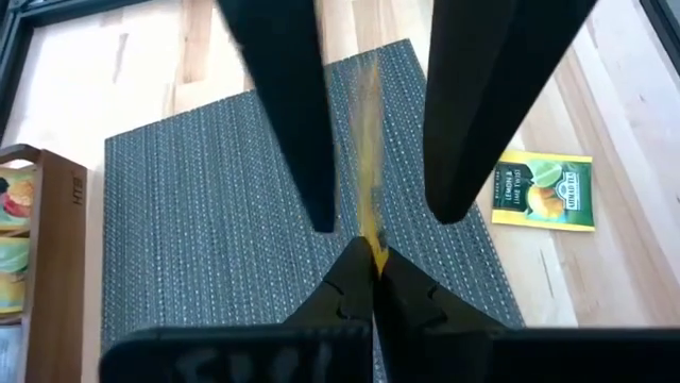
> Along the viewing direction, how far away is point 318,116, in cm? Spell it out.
Five centimetres.
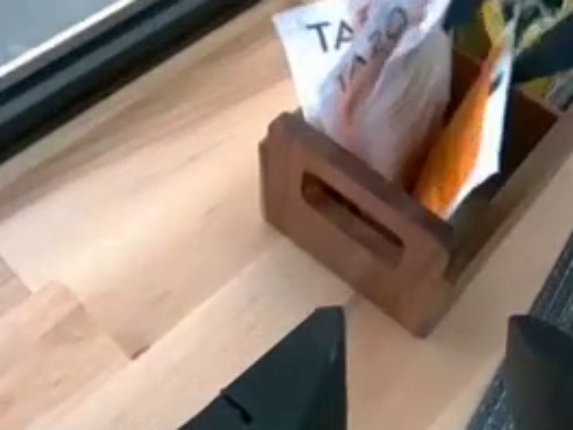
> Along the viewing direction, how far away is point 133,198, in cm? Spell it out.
Twenty-eight centimetres.
